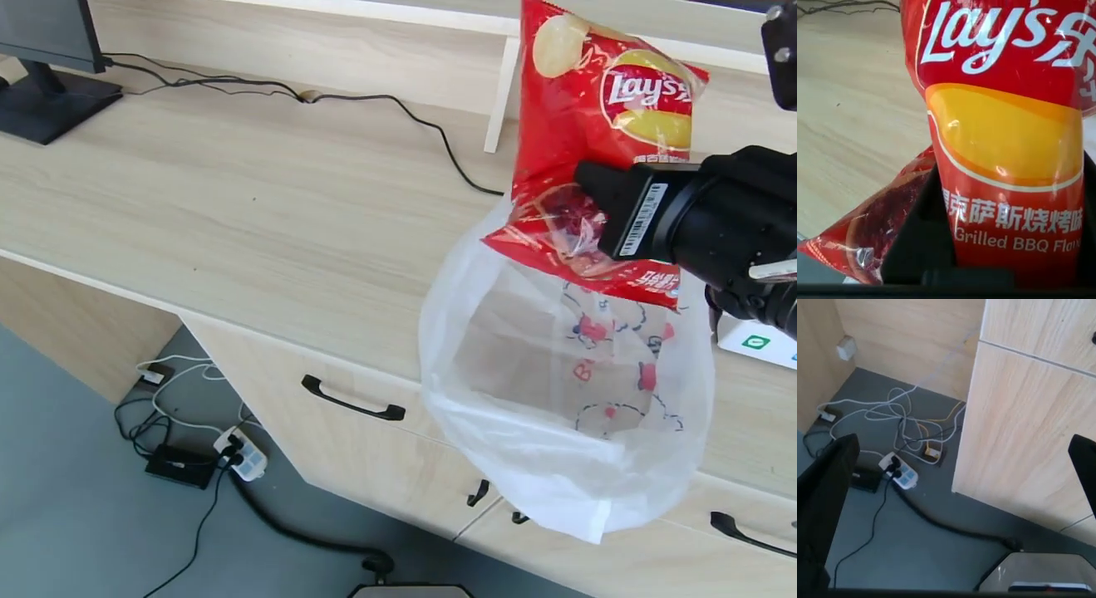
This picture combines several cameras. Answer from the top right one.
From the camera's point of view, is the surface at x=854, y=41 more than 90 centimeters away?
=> no
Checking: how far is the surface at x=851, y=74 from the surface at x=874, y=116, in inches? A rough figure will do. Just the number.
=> 6
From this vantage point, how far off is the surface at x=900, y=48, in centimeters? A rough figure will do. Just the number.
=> 56
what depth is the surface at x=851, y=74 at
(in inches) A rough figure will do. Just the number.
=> 22
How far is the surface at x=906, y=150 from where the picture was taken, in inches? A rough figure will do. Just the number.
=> 16
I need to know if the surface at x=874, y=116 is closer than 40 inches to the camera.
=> yes
